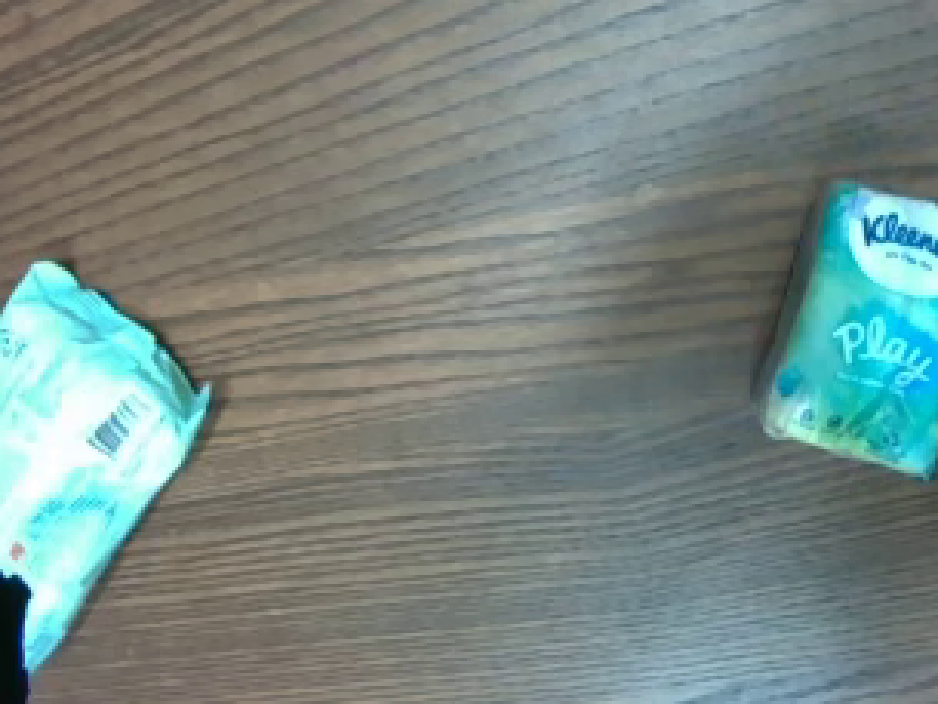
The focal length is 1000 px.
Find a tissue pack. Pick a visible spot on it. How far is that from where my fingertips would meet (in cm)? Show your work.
Where the fingertips would meet: pixel (542, 620), depth ≈ 9.5 cm
Tissue pack: pixel (899, 268), depth ≈ 26.6 cm
Forward = object depth - fingertip depth = 26.6 - 9.5 = 17.1 cm
Right of the fingertips ≈ 9.5 cm
Down from the fingertips ≈ -3.1 cm
Total distance = sqrt(forward^2 + right^2 + down^2) = sqrt(17.1^2 + 9.5^2 + (-3.1)^2) = 19.8 cm
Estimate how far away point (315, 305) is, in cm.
32.9
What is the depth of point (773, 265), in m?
0.302
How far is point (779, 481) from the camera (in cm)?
30.9
